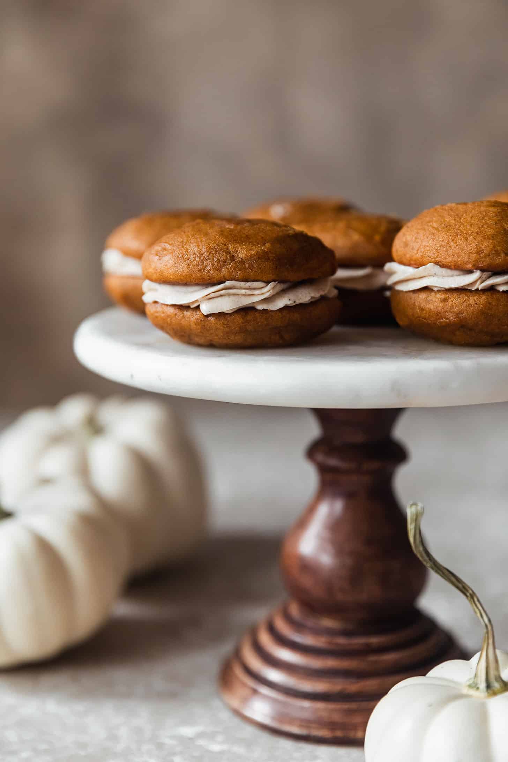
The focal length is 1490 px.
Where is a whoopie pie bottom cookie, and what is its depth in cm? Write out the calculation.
Location: (245, 324)
Opposite edges: (155, 325), (335, 321)
Size in the image = √((335 - 155)² + (325 - 321)²) = 180 px
Physical size ≈ 6.3 cm
Depth = focal length × physical size / size in the image = 1490 × 6.3 / 180 = 52.1 cm
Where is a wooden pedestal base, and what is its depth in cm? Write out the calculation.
Location: (340, 597)
Opposite edges: (307, 739), (381, 410)
Size in the image = √((381 - 307)² + (739 - 410)²) = 337 px
Physical size ≈ 13.5 cm
Depth = focal length × physical size / size in the image = 1490 × 13.5 / 337 = 59.7 cm
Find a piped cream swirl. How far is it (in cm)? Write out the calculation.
Location: (238, 295)
Opposite edges: (144, 296), (336, 292)
Size in the image = √((336 - 144)² + (296 - 292)²) = 192 px
Physical size ≈ 6.6 cm
Depth = focal length × physical size / size in the image = 1490 × 6.6 / 192 = 51.2 cm
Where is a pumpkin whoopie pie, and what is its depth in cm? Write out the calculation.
Location: (240, 283)
Opposite edges: (146, 279), (334, 290)
Size in the image = √((334 - 146)² + (290 - 279)²) = 188 px
Physical size ≈ 6.6 cm
Depth = focal length × physical size / size in the image = 1490 × 6.6 / 188 = 52.3 cm
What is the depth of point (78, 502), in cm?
66.5
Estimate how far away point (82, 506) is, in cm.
66.2
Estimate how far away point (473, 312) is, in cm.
50.4
